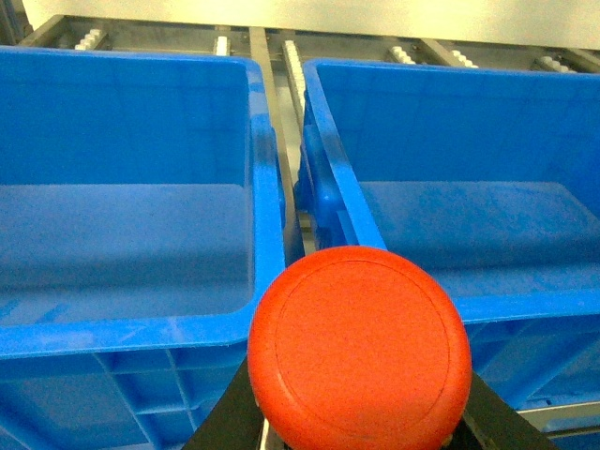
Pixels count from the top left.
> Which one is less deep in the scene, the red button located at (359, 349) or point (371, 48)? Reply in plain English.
That's the red button located at (359, 349).
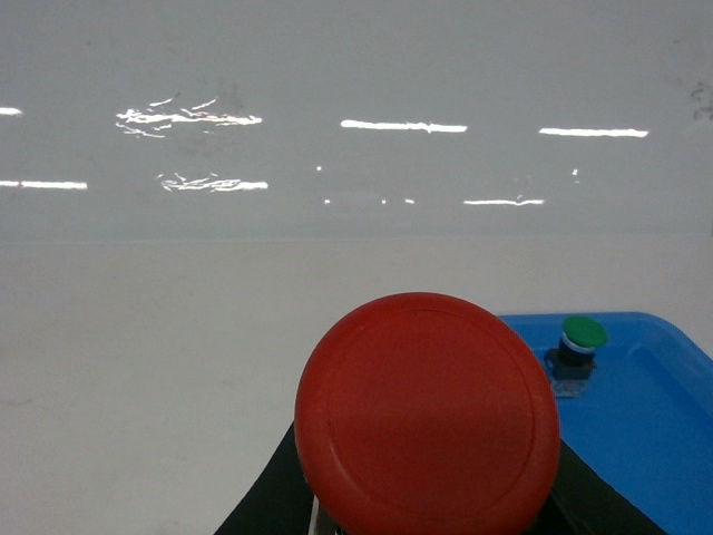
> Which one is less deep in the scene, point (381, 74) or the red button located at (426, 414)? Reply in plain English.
That's the red button located at (426, 414).
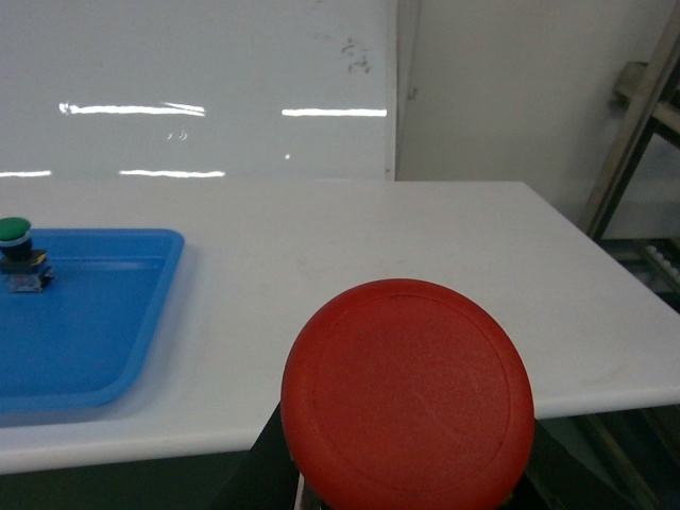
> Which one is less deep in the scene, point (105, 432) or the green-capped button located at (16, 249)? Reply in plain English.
That's point (105, 432).
